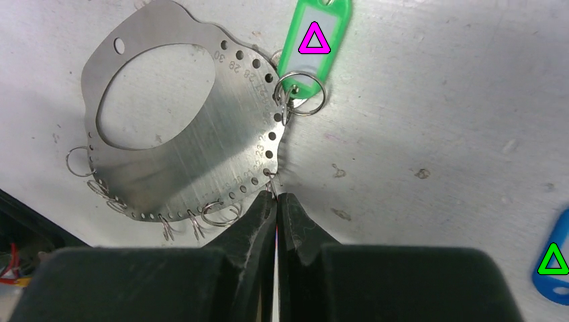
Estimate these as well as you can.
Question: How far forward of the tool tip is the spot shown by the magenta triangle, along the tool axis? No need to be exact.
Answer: Close to 35 mm.

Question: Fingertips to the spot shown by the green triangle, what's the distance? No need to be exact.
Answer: My estimate: 120 mm.

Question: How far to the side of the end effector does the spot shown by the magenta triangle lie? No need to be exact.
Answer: Probably 16 mm right.

